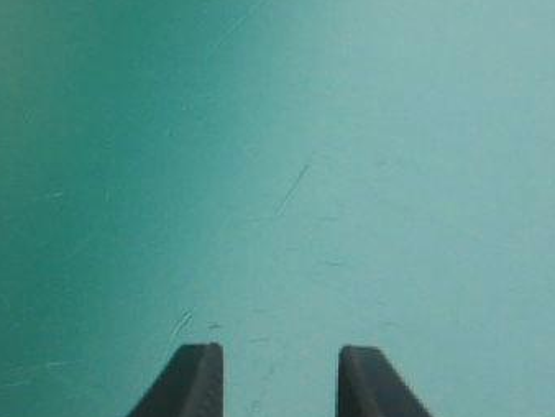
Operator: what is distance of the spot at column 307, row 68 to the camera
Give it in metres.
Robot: Around 0.395 metres.
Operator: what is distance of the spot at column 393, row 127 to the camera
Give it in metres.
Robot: Around 0.381 metres.
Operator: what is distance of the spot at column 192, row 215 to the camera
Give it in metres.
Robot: Around 0.364 metres.
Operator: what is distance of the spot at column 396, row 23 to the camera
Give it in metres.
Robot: Around 0.405 metres.
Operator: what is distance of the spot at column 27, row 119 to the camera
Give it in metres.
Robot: Around 0.385 metres.
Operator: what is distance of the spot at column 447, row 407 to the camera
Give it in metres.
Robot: Around 0.330 metres.
